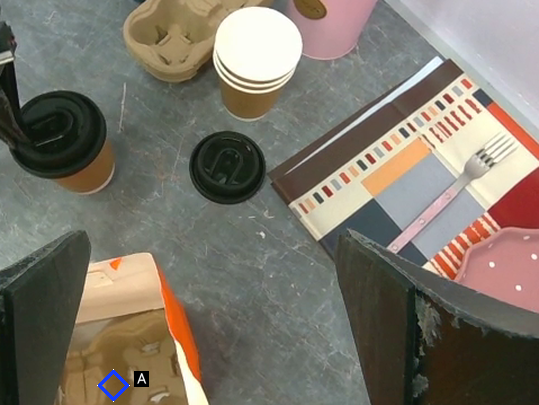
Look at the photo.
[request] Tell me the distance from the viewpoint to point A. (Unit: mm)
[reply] That's 414 mm.
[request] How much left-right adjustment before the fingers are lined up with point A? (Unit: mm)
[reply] 97 mm to the left or so.
